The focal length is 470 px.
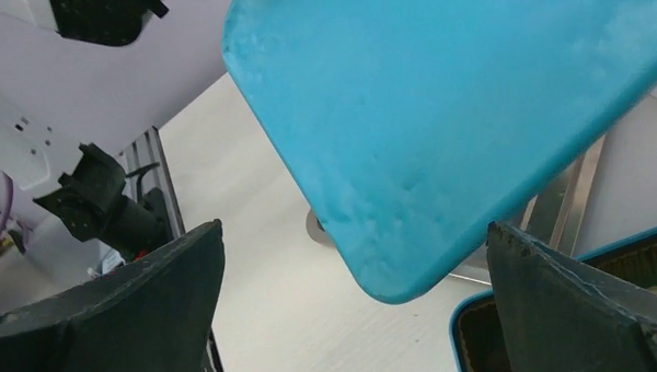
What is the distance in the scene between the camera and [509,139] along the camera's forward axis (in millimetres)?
149

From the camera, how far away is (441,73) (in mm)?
167

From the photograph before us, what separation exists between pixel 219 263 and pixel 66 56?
0.777m

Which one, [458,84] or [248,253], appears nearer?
[458,84]

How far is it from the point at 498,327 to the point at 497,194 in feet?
0.566

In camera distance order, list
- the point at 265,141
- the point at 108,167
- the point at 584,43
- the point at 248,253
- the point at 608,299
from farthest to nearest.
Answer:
the point at 265,141 > the point at 108,167 > the point at 248,253 > the point at 584,43 > the point at 608,299

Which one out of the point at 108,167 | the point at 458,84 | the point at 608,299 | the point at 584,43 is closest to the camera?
the point at 608,299

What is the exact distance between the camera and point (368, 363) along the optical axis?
367 mm

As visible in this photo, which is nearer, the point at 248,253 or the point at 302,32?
the point at 302,32

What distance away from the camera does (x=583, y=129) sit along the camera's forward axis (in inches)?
5.22

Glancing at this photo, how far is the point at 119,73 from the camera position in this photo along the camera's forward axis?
822 millimetres

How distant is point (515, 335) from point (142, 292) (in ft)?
0.296

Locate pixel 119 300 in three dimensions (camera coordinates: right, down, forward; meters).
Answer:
(-0.037, 0.021, 0.088)

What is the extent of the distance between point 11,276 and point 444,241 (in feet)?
2.858

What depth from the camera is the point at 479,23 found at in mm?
157

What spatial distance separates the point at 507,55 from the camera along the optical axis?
0.150 meters

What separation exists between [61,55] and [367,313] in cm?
67.2

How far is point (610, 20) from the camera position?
5.00 inches

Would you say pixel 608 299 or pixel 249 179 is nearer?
pixel 608 299

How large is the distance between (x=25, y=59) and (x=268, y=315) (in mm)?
606

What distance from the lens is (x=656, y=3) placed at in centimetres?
11.9

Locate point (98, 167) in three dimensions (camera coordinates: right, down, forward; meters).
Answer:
(-0.264, -0.021, 0.559)

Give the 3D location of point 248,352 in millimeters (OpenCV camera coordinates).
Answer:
(-73, 152, 440)
